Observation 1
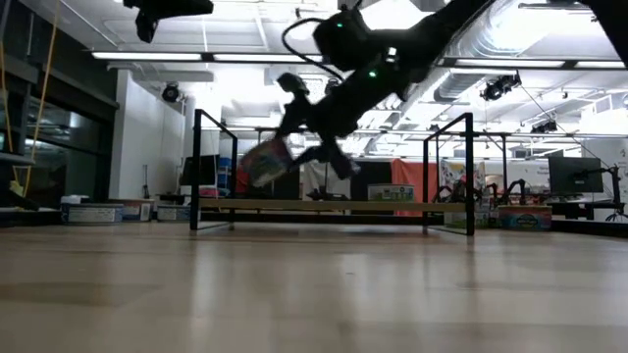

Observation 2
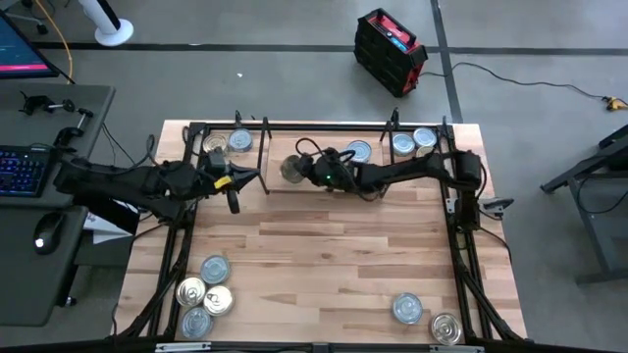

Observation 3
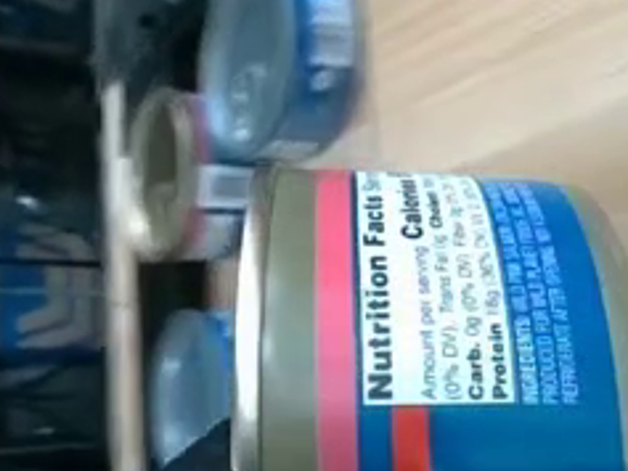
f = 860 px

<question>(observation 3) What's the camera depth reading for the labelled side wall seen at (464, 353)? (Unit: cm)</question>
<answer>8.4 centimetres</answer>
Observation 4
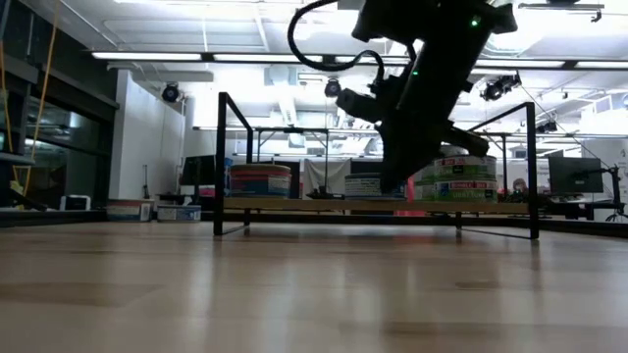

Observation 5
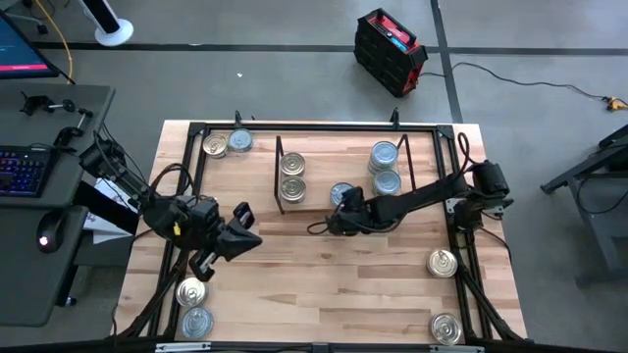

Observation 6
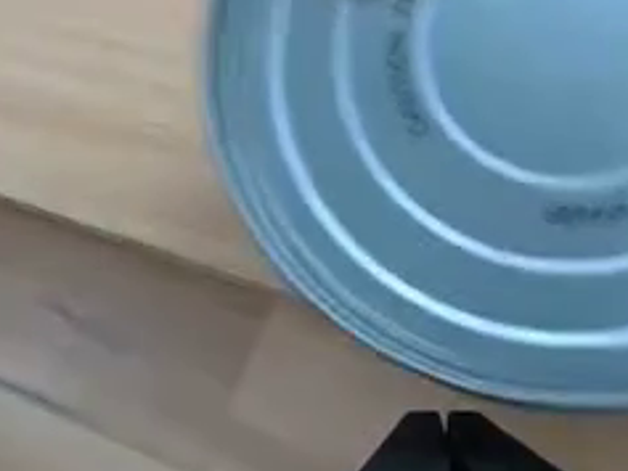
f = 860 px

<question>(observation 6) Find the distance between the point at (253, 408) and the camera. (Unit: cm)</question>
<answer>17.0 centimetres</answer>
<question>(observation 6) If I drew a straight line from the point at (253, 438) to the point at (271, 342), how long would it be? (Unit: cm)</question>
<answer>1.9 centimetres</answer>
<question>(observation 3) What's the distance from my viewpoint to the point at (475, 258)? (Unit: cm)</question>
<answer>9.0 centimetres</answer>
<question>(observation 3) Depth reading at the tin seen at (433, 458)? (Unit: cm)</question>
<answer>7.9 centimetres</answer>
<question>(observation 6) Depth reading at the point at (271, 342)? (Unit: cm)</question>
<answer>17.3 centimetres</answer>
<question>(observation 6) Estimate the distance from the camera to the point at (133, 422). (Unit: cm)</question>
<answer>17.5 centimetres</answer>
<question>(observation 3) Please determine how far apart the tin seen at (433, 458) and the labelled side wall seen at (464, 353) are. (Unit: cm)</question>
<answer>1.1 centimetres</answer>
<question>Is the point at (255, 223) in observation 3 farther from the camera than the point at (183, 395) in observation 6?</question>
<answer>No</answer>
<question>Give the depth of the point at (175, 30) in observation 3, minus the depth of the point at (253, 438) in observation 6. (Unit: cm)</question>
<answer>30.8 centimetres</answer>
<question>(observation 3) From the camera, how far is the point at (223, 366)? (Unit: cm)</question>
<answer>38.8 centimetres</answer>
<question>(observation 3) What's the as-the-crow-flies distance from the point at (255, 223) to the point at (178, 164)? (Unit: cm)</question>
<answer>33.4 centimetres</answer>
